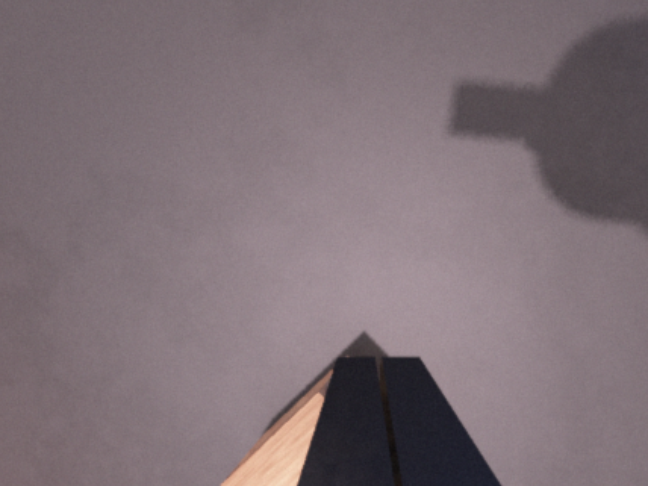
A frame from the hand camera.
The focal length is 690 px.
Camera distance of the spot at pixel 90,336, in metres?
0.294 m
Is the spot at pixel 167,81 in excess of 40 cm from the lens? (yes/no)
no
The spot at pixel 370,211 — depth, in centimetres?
24.9 cm
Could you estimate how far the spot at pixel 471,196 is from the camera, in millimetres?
238 mm
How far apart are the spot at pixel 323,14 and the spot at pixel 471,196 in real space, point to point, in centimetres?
8.2 cm
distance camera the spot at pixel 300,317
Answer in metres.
0.264 m
